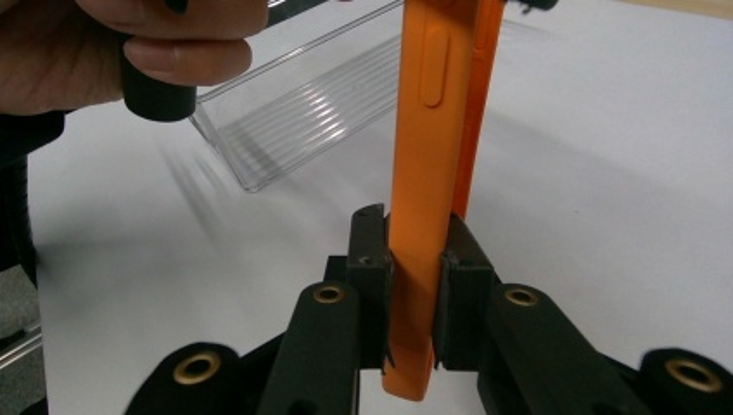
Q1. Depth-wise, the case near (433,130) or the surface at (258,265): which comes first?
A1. The case near (433,130)

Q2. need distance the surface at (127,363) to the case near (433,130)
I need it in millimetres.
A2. 198 millimeters

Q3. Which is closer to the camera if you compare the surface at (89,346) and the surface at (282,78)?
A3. The surface at (89,346)

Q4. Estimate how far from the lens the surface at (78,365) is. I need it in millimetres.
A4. 192 millimeters

